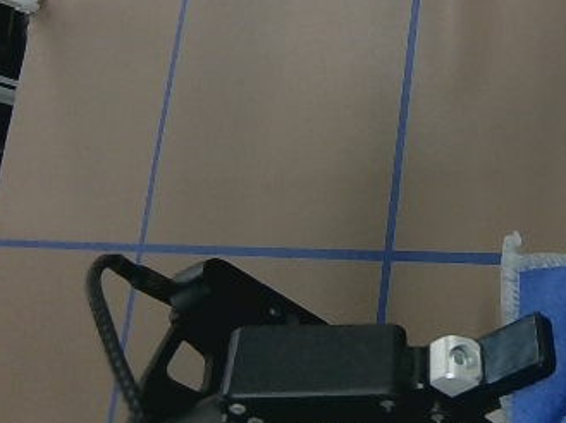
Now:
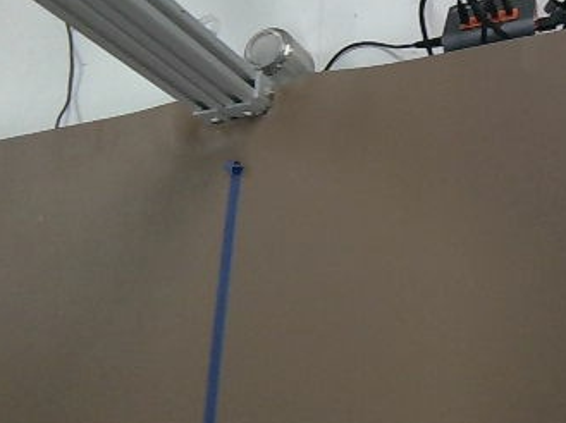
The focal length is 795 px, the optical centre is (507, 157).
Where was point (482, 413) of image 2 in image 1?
out of view
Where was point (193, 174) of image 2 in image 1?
out of view
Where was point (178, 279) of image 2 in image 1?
out of view
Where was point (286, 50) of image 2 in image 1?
out of view
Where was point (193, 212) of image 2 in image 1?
out of view
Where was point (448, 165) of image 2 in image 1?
out of view
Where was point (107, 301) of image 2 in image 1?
out of view
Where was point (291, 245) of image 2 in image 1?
out of view
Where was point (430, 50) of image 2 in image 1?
out of view
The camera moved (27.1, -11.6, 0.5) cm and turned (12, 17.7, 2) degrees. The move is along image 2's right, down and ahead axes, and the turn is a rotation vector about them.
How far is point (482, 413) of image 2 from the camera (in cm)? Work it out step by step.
Same point in image 1: out of view, so can't triangulate
Depth by eye: about 55.3 cm
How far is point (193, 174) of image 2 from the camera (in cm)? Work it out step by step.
Same point in image 1: out of view, so can't triangulate
Depth by eye: about 70.7 cm
